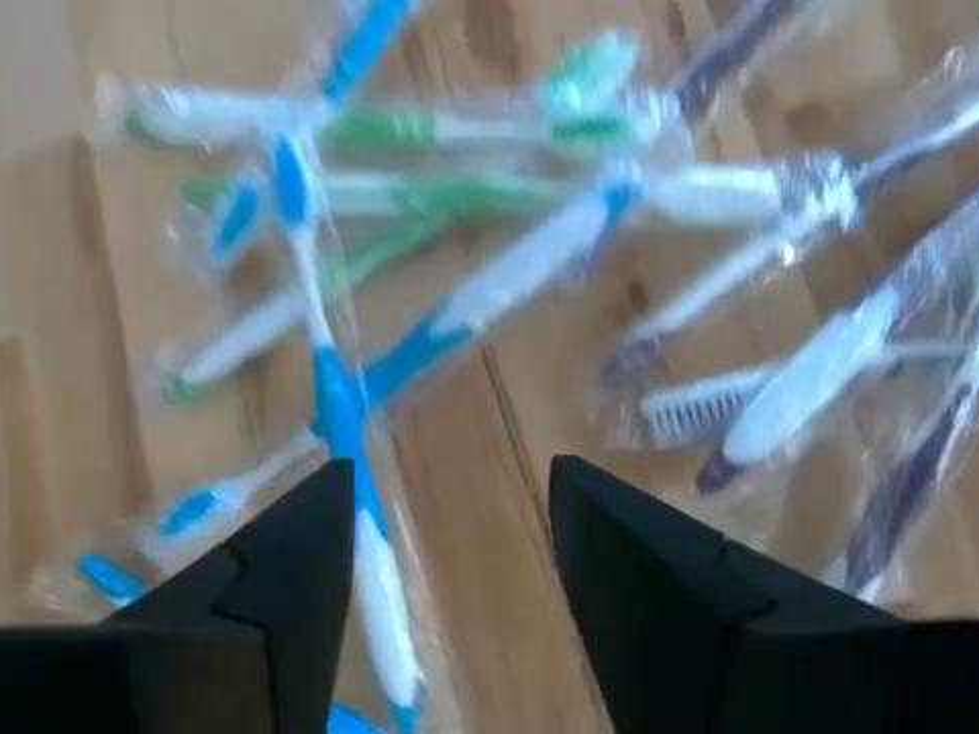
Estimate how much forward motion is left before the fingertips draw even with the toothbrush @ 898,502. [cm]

5.3 centimeters.

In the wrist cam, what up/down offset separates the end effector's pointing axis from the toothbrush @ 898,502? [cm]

Down by 3.8 centimeters.

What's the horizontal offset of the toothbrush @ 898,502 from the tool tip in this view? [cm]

Right by 11.9 centimeters.

